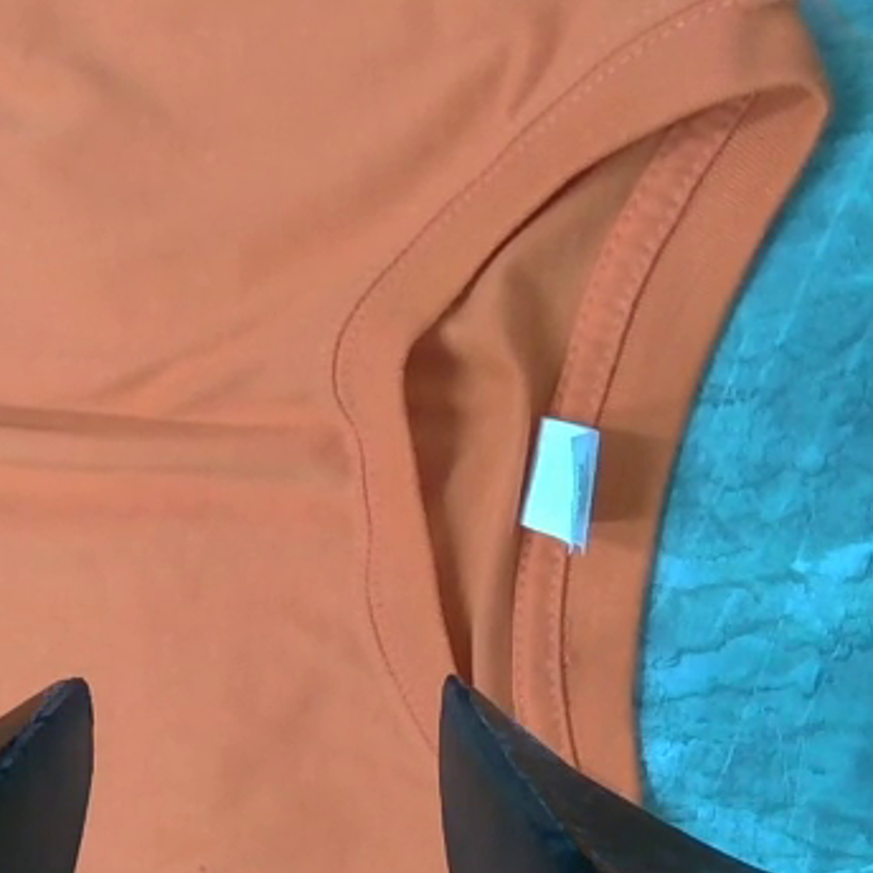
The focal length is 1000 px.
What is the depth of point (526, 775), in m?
0.103
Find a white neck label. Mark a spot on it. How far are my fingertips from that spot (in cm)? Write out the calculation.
Where the fingertips would meet: pixel (261, 702), depth ~ 14.9 cm
White neck label: pixel (567, 483), depth ~ 21.9 cm
Forward = object depth - fingertip depth = 21.9 - 14.9 = 7.0 cm
Right of the fingertips ~ 6.5 cm
Down from the fingertips ~ -3.9 cm
Total distance = sqrt(forward**2 + right**2 + down**2) = sqrt(7.0**2 + 6.5**2 + (-3.9)**2) = 10.3 cm
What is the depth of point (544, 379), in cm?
22.9
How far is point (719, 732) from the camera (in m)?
0.224
